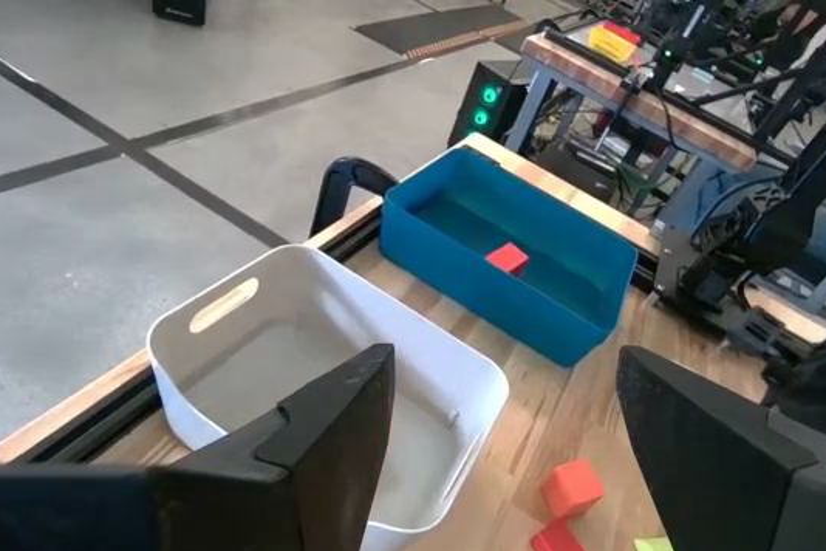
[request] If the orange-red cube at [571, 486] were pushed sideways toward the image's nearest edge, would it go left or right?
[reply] right
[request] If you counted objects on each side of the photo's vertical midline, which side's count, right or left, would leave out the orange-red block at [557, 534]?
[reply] left
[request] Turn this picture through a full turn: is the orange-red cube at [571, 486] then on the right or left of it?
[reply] right
